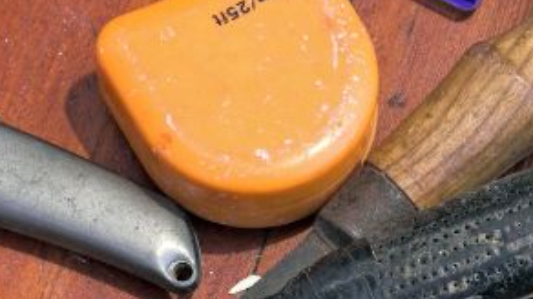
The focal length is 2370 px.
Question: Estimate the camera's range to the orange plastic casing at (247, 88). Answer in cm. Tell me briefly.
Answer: The orange plastic casing at (247, 88) lies at roughly 68 cm from the camera.

